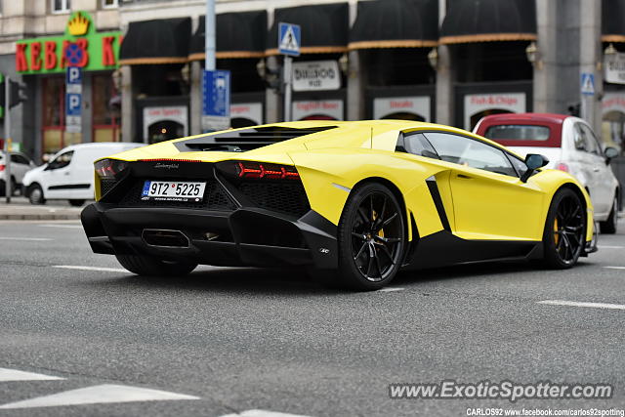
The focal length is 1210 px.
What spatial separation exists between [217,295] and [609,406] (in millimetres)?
3890

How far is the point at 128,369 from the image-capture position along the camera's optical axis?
5.14 metres

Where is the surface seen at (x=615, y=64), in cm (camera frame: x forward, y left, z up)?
(2967, -746, 353)

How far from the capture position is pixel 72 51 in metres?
40.6

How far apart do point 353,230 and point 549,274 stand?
7.93ft

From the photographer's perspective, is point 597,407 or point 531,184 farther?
point 531,184

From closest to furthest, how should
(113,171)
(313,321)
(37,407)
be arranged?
(37,407) → (313,321) → (113,171)

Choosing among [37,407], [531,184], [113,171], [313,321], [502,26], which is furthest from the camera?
[502,26]

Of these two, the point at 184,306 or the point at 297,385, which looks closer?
the point at 297,385

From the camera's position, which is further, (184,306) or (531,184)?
(531,184)

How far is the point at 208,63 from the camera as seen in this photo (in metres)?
26.9

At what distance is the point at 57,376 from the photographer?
498 centimetres

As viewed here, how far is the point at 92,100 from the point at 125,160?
34.6 metres

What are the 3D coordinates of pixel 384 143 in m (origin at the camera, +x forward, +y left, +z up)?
(8.58, -0.51, 0.47)

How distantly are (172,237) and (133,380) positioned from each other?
3218 mm

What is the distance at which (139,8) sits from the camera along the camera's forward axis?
3747cm

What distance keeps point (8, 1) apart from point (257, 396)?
4078 centimetres

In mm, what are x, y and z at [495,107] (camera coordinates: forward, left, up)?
(30656, -4652, 2555)

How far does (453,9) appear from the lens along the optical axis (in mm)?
29688

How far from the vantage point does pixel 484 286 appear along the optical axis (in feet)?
28.6

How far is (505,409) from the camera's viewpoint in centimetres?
441

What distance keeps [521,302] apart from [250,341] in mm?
2411

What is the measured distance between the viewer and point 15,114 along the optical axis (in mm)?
43625
